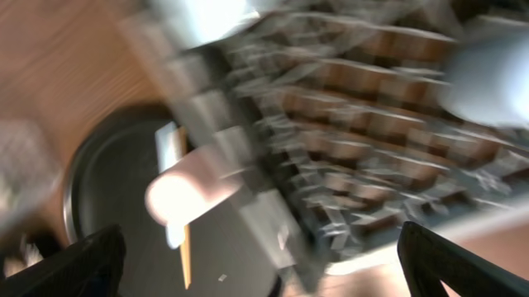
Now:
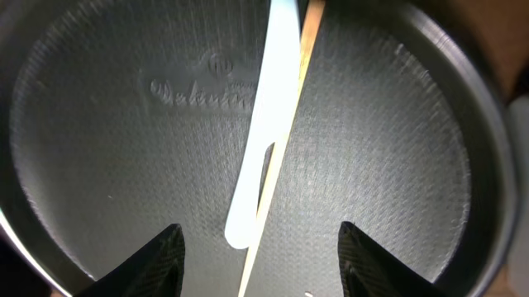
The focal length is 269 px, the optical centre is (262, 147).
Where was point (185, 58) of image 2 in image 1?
[145, 151]
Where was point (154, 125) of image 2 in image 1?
[137, 180]
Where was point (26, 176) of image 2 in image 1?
[88, 213]
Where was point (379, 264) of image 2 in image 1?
on the gripper
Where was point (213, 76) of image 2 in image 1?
[155, 156]
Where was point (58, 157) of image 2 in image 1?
[101, 201]
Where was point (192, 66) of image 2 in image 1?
[148, 153]
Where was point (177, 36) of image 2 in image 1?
[141, 143]
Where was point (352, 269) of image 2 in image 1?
on the gripper
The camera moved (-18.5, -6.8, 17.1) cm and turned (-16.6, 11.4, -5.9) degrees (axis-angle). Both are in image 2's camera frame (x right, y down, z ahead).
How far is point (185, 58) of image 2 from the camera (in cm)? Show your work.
Match in image 1: (145, 151)
Lens distortion: small
Without the rotation = (145, 151) rotated by (16.6, -11.4, 5.9) degrees = (71, 49)
Shift in x = 71 - 185 = -114 px
Pixels from centre = 71 - 262 = -191 px
Depth = (focal length * move right - pixels from centre * move ahead) / shift = (269 * (-18.5) - (-191) * 17.1) / (-114) = (-4976.5 - (-3266.1)) / (-114) = -1710.4 / (-114) = 15.0 cm
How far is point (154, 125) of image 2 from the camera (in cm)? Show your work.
Match in image 1: (137, 180)
Lens distortion: small
Without the rotation = (137, 180) rotated by (16.6, -11.4, 5.9) degrees = (63, 82)
Shift in x = 63 - 154 = -91 px
Pixels from centre = 63 - 262 = -199 px
Depth = (focal length * move right - pixels from centre * move ahead) / shift = (269 * (-18.5) - (-199) * 17.1) / (-91) = (-4976.5 - (-3402.9)) / (-91) = -1573.6 / (-91) = 17.3 cm
